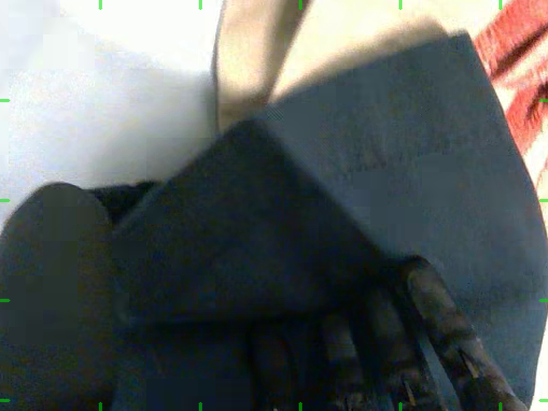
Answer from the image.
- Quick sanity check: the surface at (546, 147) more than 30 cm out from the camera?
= no
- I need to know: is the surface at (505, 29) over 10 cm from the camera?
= yes
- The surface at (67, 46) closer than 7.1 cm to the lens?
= no
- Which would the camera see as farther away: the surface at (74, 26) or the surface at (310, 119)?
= surface at (310, 119)
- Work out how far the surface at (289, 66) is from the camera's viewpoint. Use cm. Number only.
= 13.3
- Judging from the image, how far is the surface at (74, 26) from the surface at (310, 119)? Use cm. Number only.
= 7.1
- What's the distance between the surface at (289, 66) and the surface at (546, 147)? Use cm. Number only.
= 19.5
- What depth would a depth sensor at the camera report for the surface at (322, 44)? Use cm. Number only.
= 13.2
